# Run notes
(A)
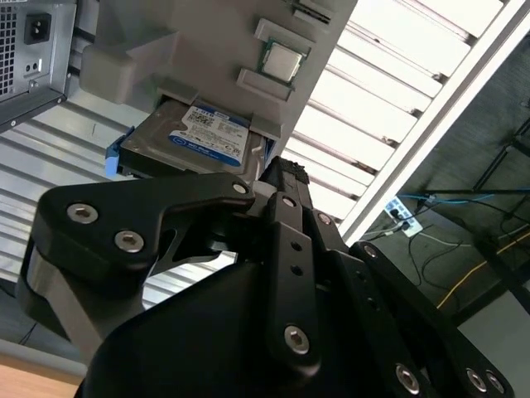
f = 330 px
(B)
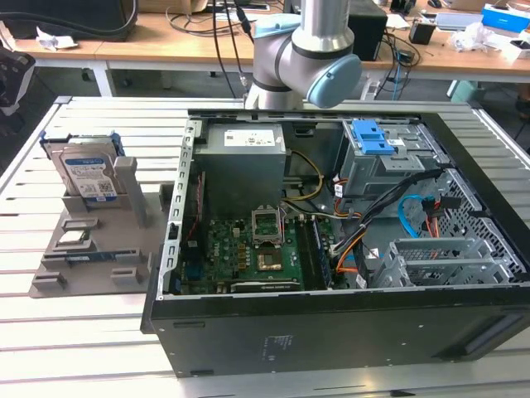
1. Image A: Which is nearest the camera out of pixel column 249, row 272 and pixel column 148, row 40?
pixel column 249, row 272
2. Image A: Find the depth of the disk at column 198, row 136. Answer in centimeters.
27.0
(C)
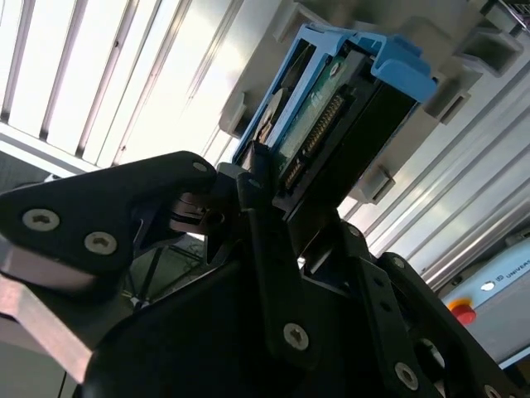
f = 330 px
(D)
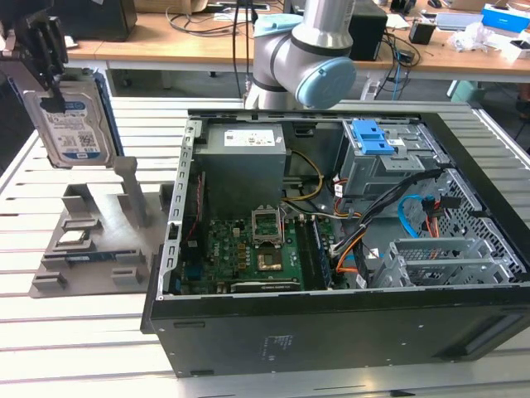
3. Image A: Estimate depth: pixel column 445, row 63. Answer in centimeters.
32.5
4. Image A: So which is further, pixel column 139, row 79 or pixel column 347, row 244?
pixel column 347, row 244
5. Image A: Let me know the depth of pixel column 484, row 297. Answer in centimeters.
163.1
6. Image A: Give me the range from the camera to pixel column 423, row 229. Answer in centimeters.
145.2
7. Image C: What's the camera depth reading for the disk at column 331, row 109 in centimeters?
11.1
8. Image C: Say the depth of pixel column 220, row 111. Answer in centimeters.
35.0
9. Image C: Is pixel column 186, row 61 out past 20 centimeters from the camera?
Yes.
